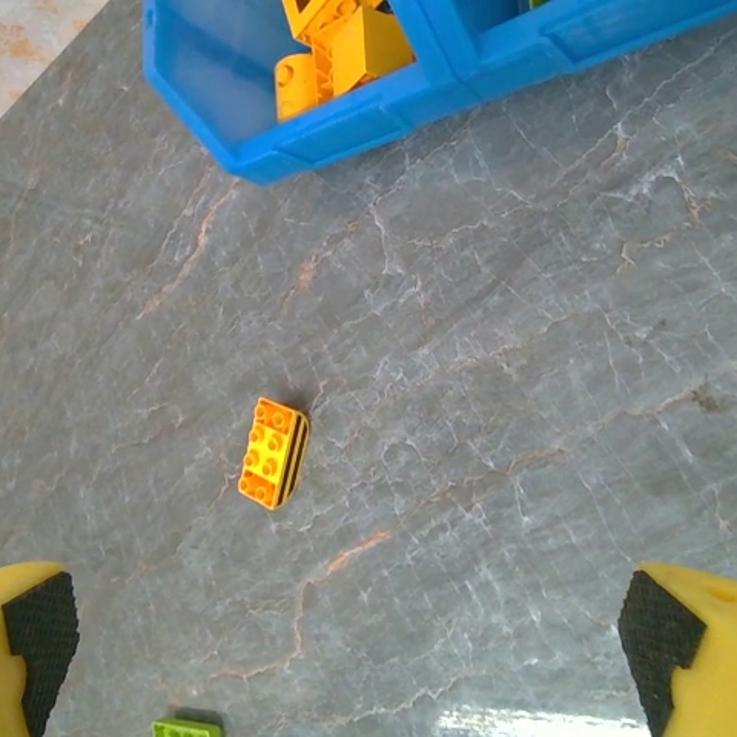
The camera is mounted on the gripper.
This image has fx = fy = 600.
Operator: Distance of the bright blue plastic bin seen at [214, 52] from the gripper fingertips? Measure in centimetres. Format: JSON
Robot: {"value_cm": 33.8}
